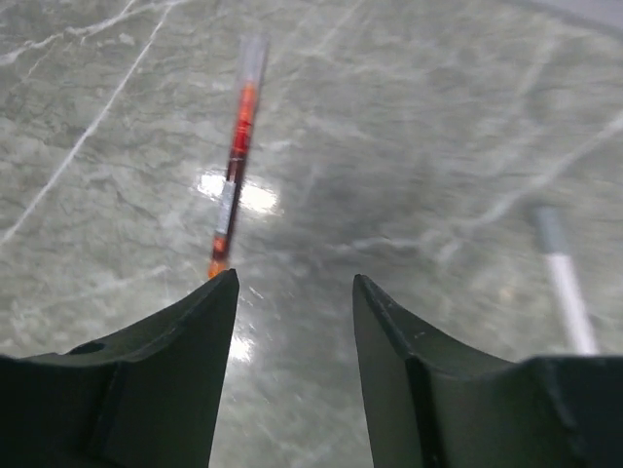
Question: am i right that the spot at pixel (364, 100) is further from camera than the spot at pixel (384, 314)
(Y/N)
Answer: Y

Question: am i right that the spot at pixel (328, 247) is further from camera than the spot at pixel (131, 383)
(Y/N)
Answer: Y

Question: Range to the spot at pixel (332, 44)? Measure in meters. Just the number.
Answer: 0.221

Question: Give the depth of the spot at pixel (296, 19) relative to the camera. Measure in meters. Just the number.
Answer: 0.219

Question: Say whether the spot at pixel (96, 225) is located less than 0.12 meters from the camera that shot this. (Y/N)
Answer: N

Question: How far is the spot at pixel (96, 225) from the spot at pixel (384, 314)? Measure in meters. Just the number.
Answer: 0.196

